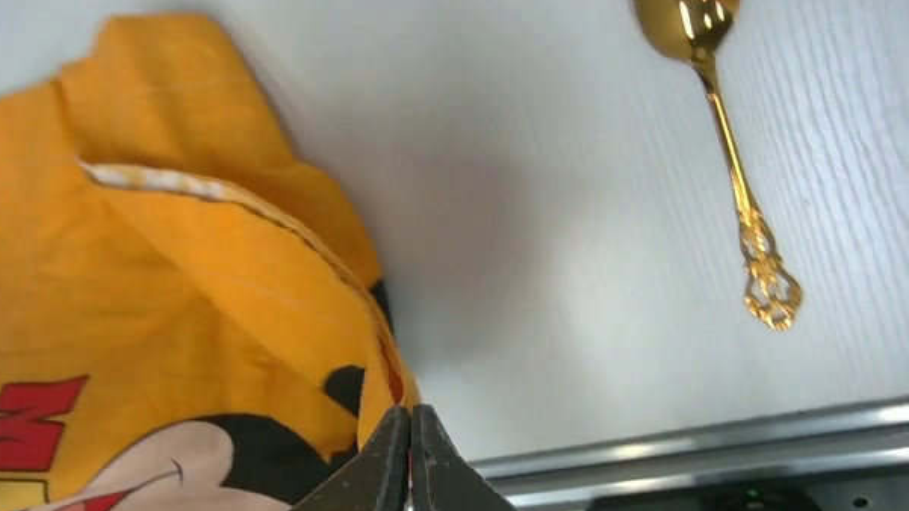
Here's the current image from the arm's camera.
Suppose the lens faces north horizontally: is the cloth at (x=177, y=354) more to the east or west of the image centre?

West.

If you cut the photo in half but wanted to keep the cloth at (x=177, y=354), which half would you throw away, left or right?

Right.

